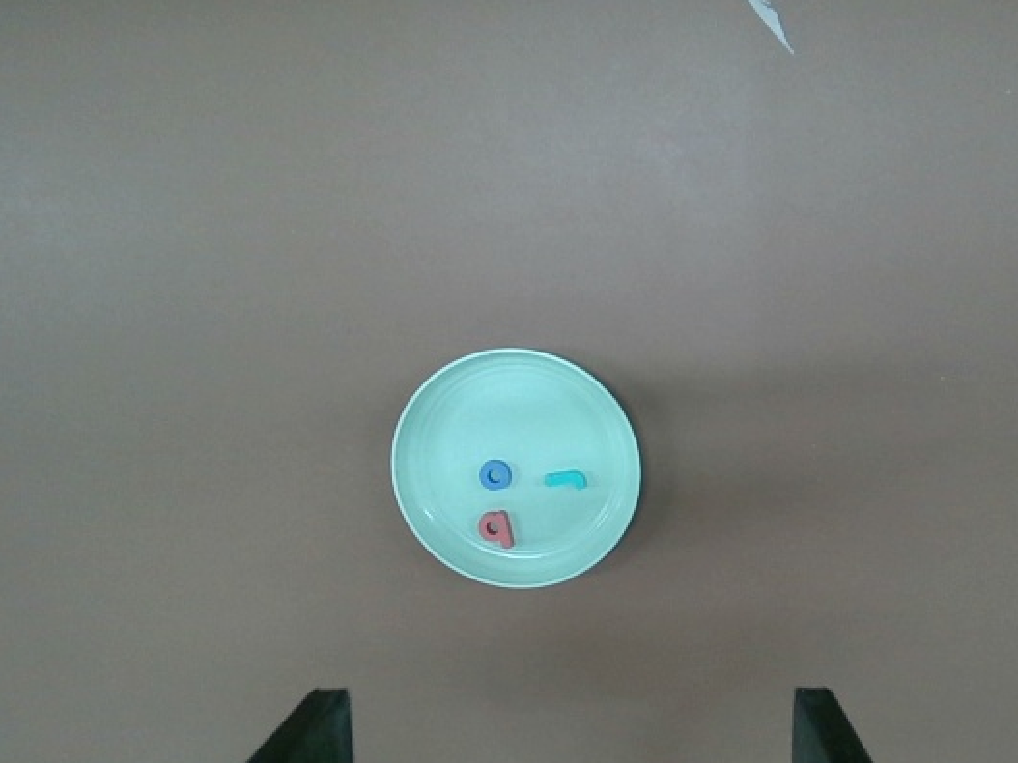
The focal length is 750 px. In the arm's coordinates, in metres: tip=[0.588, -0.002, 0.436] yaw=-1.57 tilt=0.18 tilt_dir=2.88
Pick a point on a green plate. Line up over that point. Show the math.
Green plate: pixel (520, 408)
Going straight down, the gripper lands at: (634, 356)
Gap right in the image: about -0.092 m
Gap up in the image: about -0.040 m
Image right, in the arm's axes = (cos(yaw), sin(yaw)) = (cos(-1.57), sin(-1.57)) = (0.001, -1.000)
Image up, in the arm's axes = (-sin(yaw), cos(yaw)) = (1.000, 0.001)
Move = gap right * image right + gap up * image up = -0.092 * (0.001, -1.000) + (-0.040) * (1.000, 0.001) = (-0.040, 0.092) m
Target = tip + move = (0.588, -0.002) + (-0.040, 0.092) = (0.548, 0.090) m
Length of the move = sqrt((-0.040)^2 + 0.092^2) = 0.100 m
Lined up before moving (within 0.02 m)? 0.100 >= 0.02, so no
